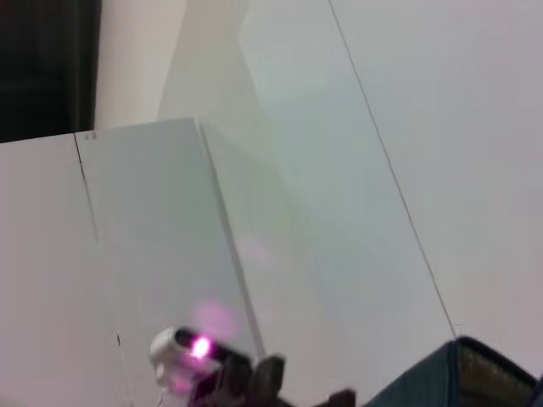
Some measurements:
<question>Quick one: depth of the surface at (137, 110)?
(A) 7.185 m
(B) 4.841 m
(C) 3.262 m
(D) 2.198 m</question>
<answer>D</answer>
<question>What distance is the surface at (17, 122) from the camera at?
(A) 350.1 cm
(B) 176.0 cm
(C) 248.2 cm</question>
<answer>A</answer>
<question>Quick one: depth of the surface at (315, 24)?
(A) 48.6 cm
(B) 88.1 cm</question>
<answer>B</answer>
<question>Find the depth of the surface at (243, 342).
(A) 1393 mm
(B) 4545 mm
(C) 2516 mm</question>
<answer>A</answer>
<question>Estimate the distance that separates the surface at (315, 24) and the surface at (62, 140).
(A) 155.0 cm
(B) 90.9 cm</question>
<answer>B</answer>
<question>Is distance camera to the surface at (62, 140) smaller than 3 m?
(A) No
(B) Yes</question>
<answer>B</answer>
